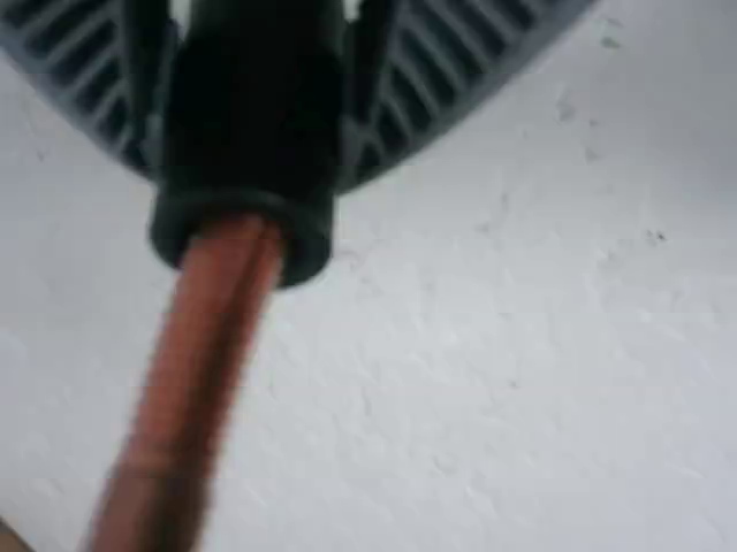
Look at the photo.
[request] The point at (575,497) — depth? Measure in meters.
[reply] 0.224
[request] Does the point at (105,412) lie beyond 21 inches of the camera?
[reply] nope
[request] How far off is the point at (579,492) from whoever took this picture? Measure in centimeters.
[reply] 22.5
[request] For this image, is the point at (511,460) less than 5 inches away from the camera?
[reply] nope
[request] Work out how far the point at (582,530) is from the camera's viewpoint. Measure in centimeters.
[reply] 21.9
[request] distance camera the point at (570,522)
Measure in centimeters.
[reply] 22.1
